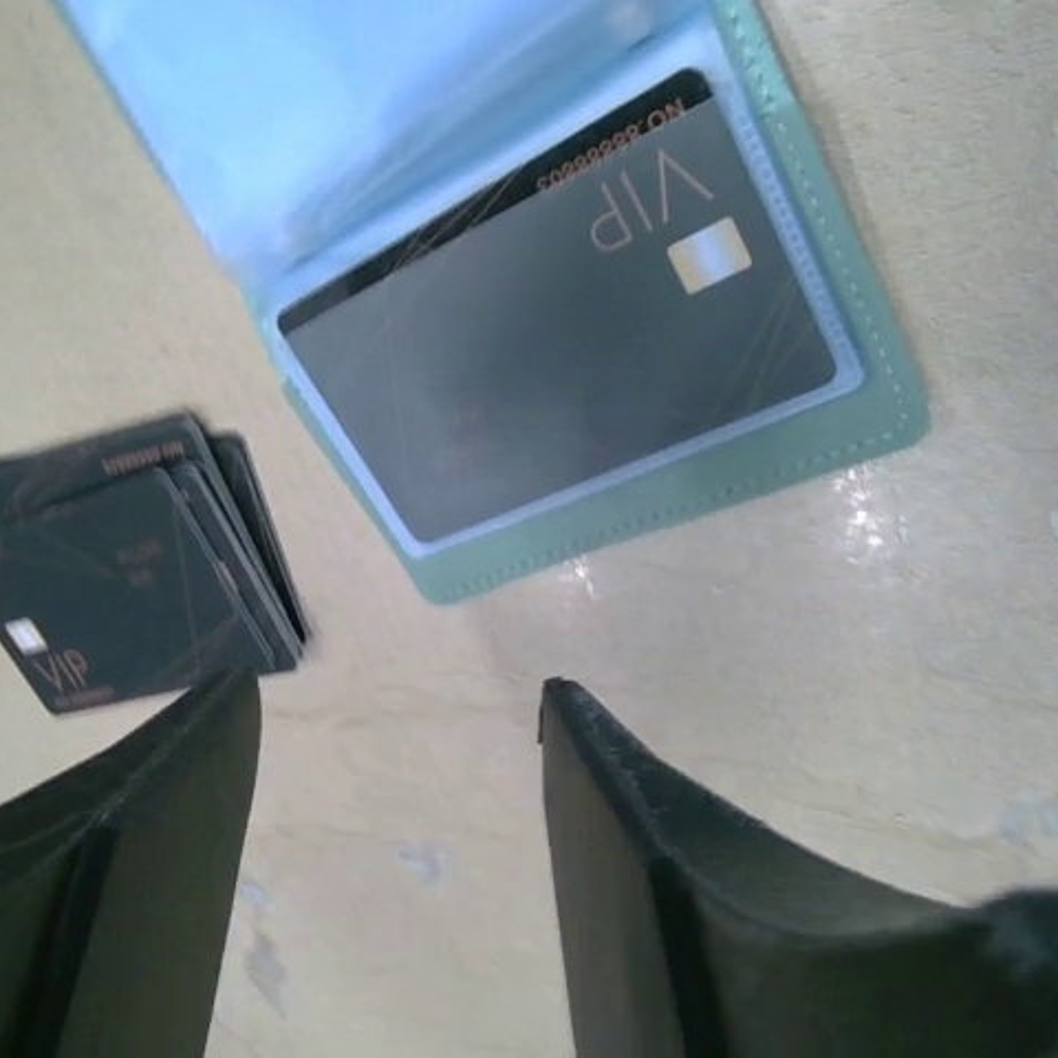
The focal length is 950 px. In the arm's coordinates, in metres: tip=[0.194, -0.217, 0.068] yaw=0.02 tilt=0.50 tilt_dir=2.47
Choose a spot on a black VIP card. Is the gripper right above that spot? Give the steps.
Black VIP card: at (580, 325)
Spot straight below the gripper: (508, 538)
Gap right in the image ≈ 0.011 m
Gap up in the image ≈ 0.045 m
Image right, in the arm's axes = (cos(yaw), sin(yaw)) = (cos(0.02), sin(0.02)) = (1.000, 0.020)
Image up, in the arm's axes = (-sin(yaw), cos(yaw)) = (-0.020, 1.000)
Move = gap right × image right + gap up × image up = 0.011 × (1.000, 0.020) + 0.045 × (-0.020, 1.000) = (0.010, 0.045) m
New position = tip + move = (0.194, -0.217) + (0.010, 0.045) = (0.204, -0.172) m
Length of the move = √(0.010² + 0.045²) = 0.046 m
Lined up (within 0.02 m)? 0.046 ≥ 0.02, so no
